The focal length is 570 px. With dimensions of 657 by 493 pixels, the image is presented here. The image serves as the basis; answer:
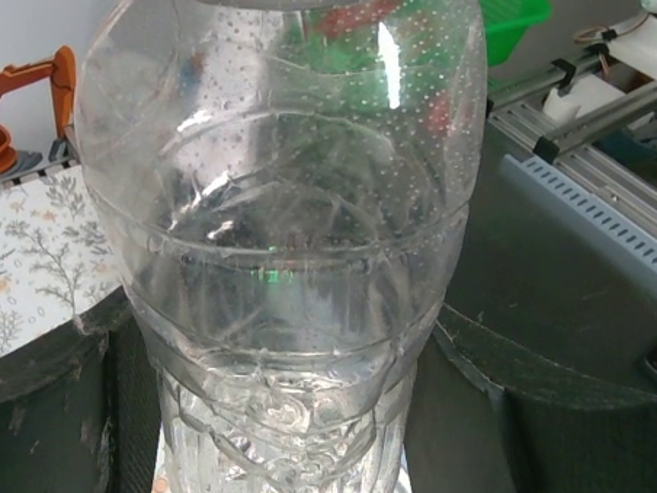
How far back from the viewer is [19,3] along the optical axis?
548 mm

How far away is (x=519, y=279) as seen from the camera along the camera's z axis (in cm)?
62.0

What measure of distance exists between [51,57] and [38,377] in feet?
2.11

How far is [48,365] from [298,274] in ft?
0.13

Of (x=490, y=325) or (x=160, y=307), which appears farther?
(x=490, y=325)

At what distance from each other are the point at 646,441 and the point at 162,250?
0.194ft

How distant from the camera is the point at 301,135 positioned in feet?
0.24

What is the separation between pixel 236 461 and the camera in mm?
96

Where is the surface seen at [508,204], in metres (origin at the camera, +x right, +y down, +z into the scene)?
(0.212, -0.051, 0.697)

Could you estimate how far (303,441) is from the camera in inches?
3.66

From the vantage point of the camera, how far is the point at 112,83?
7.7 centimetres

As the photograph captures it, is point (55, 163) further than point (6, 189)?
Yes

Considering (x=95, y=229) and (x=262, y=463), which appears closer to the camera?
(x=262, y=463)

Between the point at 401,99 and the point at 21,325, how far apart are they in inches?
20.60

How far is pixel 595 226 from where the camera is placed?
69.3 cm

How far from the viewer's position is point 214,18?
71 mm

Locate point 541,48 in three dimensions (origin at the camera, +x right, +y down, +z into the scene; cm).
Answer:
(42.9, -40.1, 116.7)

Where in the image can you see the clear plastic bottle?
(279, 221)
